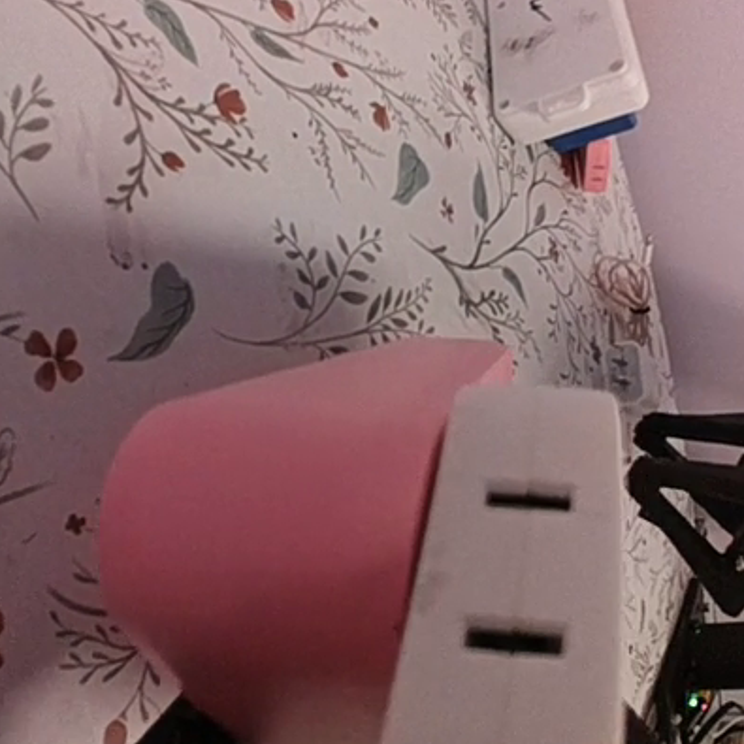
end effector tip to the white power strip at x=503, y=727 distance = 4.9cm
